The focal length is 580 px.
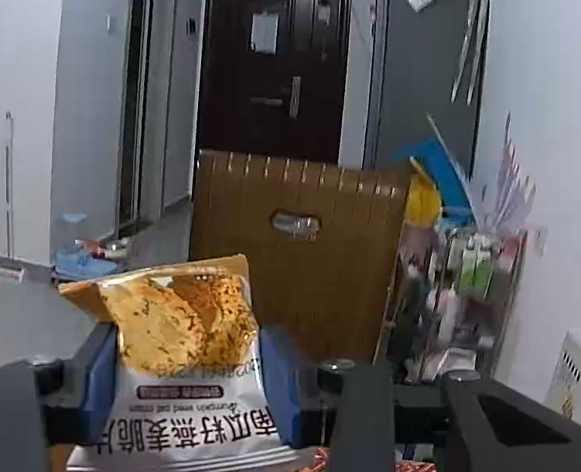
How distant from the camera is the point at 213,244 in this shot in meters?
1.05

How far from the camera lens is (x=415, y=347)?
205.1 cm

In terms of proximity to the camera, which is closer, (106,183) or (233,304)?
(233,304)

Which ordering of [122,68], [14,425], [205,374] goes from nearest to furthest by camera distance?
[14,425]
[205,374]
[122,68]

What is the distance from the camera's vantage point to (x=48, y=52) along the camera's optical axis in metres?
2.43

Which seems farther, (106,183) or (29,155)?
(106,183)

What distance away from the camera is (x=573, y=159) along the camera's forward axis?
1393 millimetres

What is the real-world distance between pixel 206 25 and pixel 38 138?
2.36 m

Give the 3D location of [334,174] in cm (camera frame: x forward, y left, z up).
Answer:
(105.8, -8.2, 11.2)

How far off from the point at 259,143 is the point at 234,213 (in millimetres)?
3657

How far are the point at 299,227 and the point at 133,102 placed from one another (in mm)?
2760

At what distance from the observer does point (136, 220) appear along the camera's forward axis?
12.578 feet

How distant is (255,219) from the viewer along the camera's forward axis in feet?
3.45

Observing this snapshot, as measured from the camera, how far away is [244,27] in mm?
4436

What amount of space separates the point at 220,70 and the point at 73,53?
2054mm

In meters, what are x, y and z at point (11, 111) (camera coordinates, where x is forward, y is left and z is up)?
(2.514, 1.337, 0.604)

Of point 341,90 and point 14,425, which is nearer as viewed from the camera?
point 14,425

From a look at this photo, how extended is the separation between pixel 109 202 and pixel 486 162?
7.036 feet

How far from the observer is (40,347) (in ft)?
6.74

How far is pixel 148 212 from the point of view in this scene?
4025 millimetres

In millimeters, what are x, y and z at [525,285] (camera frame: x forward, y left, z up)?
(1698, -741, -158)

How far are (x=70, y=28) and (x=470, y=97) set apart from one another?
1986 mm

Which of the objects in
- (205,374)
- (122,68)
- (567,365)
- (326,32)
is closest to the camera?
(205,374)
